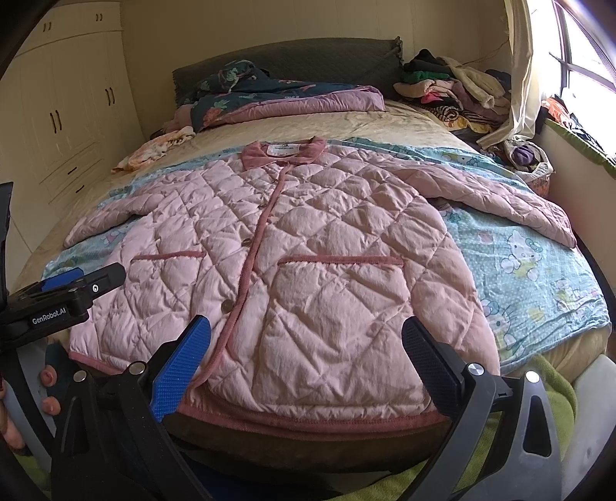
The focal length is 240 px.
Query: If I'm looking through this camera, how far away is the jacket located at (308, 247) (millimetres)? Use a full sentence.
Result: The scene depth at the jacket located at (308, 247) is 289 millimeters.
Query: If I'm looking through this camera, how far away is the spot at pixel (130, 207) (millimetres)? Use a full sentence.
Result: The scene depth at the spot at pixel (130, 207) is 443 millimeters.
Query: If I'm looking through this camera, how far away is the spot at pixel (406, 138) (millimetres)? Use a full sentence.
Result: The scene depth at the spot at pixel (406, 138) is 734 millimeters.
